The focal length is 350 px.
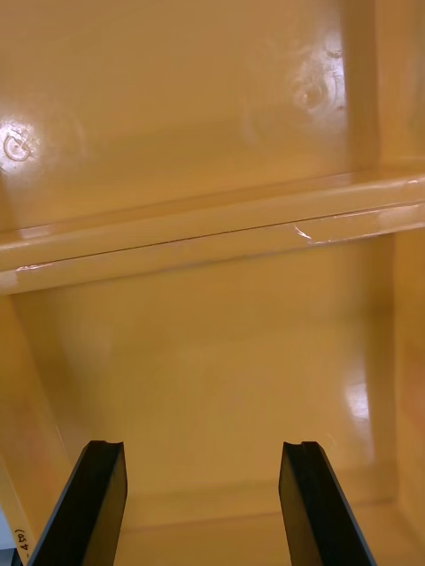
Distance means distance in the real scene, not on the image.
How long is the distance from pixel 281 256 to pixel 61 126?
18.4cm

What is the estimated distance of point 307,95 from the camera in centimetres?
23.7

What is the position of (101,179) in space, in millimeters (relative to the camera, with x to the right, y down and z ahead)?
(-75, -75, 253)

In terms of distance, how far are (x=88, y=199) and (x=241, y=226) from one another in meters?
0.125

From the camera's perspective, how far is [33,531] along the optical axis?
263 mm

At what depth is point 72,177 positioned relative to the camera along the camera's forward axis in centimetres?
25.3

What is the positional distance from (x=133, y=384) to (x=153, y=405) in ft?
0.088

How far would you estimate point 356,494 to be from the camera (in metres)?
0.332

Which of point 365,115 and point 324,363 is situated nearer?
point 365,115

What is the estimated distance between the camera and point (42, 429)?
0.293m

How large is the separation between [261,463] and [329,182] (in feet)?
0.834

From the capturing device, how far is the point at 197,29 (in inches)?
8.91

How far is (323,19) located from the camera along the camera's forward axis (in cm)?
22.5

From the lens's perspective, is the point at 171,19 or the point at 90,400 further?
the point at 90,400

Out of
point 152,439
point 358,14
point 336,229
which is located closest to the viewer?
point 336,229

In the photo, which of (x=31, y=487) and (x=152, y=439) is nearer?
(x=31, y=487)

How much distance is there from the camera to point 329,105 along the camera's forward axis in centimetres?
23.9

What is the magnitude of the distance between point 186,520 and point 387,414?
0.218 meters

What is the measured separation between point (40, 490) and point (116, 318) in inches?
5.94

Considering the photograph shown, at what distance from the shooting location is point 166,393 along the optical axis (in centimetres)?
30.1

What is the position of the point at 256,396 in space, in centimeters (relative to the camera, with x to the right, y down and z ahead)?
(4.4, 9.9, 30.2)

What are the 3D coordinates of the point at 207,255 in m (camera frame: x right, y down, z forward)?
(0.002, -0.016, 0.204)

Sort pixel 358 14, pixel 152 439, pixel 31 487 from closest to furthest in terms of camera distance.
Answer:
1. pixel 358 14
2. pixel 31 487
3. pixel 152 439
